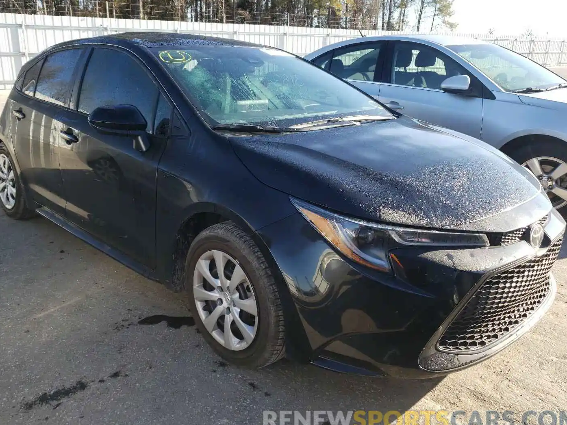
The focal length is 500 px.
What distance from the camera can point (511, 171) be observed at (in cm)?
267

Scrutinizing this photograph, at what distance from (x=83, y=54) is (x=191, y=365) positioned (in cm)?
239

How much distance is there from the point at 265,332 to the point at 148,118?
4.71 feet

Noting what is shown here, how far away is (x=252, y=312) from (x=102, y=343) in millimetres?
986

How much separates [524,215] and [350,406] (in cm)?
119

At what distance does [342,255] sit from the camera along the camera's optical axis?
2.02 m

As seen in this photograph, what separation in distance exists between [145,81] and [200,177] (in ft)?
2.89

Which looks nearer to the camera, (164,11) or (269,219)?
(269,219)

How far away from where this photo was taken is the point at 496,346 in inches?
86.1

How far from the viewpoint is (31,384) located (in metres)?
2.39

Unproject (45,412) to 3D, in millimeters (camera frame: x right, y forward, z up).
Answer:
(-1058, 2204, -889)

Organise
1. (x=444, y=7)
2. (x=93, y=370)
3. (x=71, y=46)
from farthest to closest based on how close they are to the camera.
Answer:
(x=444, y=7) → (x=71, y=46) → (x=93, y=370)

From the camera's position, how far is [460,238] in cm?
208

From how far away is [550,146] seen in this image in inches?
181

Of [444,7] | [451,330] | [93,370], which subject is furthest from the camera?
[444,7]

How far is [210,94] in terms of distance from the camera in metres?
2.88

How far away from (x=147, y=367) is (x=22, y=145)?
8.29 feet

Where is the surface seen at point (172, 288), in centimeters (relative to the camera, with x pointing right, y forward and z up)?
(-64, 285, -44)

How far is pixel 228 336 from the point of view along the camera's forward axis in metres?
2.49

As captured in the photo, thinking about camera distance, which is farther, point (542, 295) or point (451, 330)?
point (542, 295)

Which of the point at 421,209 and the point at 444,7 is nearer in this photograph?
the point at 421,209

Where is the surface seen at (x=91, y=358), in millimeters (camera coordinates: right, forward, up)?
(-1008, 2602, -768)

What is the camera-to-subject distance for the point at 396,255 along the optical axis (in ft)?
6.57
